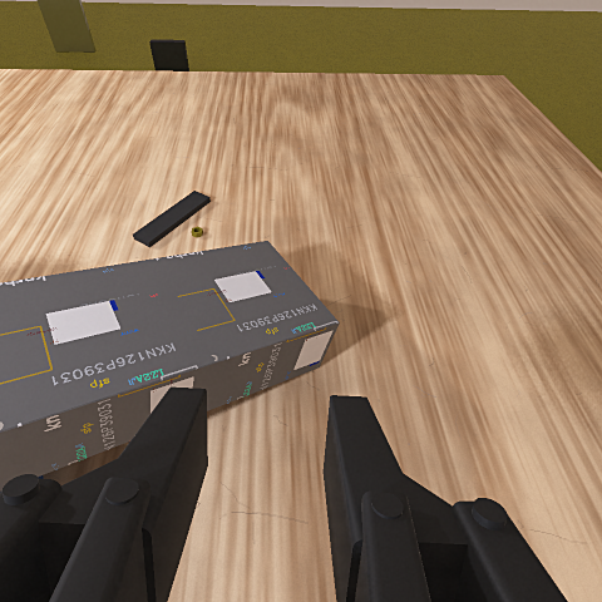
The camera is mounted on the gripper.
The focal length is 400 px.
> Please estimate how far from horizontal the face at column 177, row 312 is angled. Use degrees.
14
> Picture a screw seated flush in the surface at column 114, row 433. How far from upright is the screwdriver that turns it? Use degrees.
90
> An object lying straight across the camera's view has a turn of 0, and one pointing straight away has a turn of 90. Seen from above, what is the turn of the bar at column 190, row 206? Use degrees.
59
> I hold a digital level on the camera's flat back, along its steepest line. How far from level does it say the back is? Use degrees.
41
